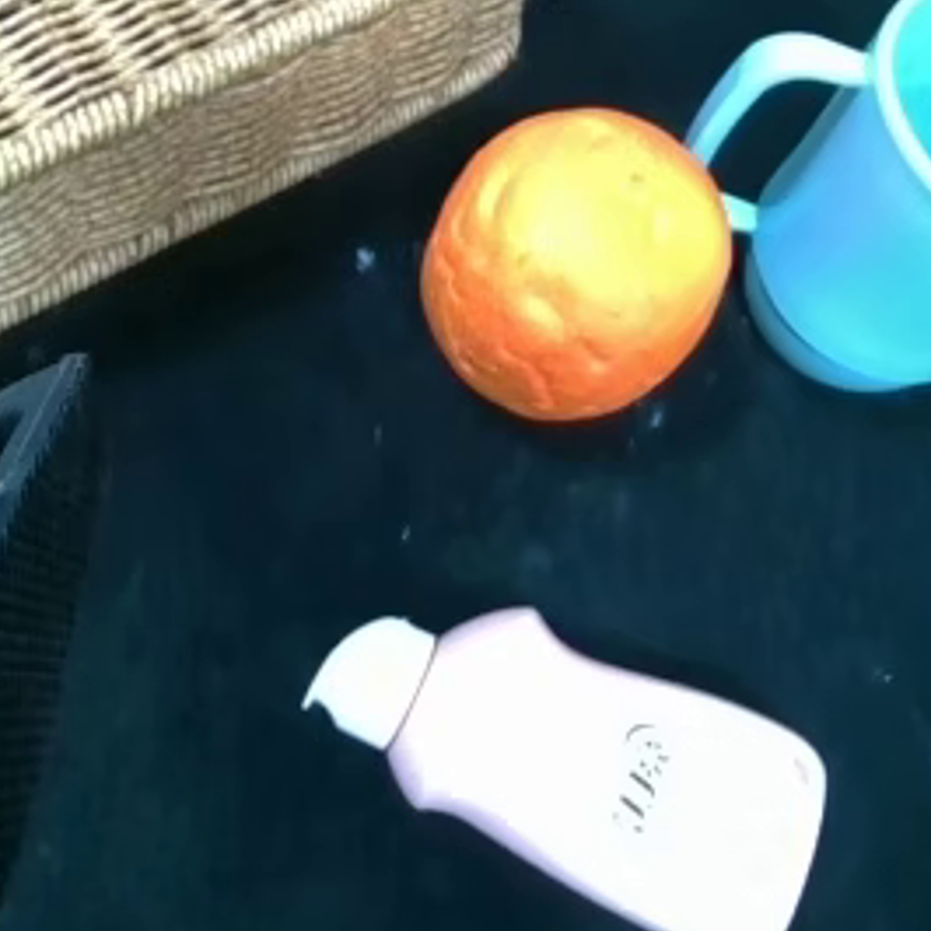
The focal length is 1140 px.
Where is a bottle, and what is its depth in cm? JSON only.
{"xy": [649, 789], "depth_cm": 24.6}
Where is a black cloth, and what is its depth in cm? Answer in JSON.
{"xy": [726, 530], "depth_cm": 30.3}
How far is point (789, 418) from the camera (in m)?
0.318
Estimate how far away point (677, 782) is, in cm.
24.7
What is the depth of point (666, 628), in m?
0.290
